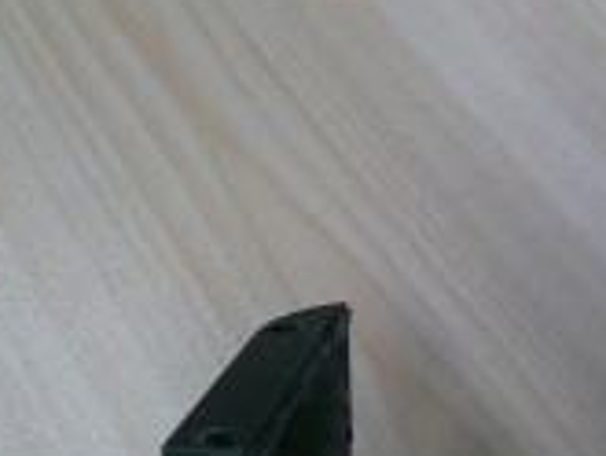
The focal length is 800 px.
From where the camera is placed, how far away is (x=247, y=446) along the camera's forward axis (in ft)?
0.223

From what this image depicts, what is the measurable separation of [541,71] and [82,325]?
9.1 centimetres

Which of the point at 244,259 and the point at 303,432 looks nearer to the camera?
the point at 303,432

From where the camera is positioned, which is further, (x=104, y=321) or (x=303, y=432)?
(x=104, y=321)

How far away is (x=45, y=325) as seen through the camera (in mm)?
147

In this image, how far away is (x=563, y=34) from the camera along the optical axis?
5.68 inches

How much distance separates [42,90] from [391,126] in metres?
0.066

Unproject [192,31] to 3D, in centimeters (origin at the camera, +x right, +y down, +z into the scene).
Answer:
(-1.9, -3.7, 16.3)

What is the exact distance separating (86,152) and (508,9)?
0.082 m

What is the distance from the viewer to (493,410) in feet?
0.402

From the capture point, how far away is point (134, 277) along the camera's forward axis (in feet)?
0.481

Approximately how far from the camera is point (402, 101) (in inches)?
5.78

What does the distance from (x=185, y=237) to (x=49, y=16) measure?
56 mm

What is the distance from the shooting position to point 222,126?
0.504 feet

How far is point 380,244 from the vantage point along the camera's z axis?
0.138 m

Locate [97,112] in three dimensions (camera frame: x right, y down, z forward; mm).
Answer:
(-36, -21, 161)

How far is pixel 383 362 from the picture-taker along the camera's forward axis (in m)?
0.130

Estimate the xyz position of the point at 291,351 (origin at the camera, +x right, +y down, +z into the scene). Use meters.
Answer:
(-0.001, 0.013, 0.085)

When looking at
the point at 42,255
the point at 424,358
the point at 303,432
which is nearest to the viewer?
the point at 303,432

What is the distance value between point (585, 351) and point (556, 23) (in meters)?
0.062

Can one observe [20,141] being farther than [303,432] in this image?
Yes

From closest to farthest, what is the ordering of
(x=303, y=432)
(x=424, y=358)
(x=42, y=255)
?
(x=303, y=432) → (x=424, y=358) → (x=42, y=255)
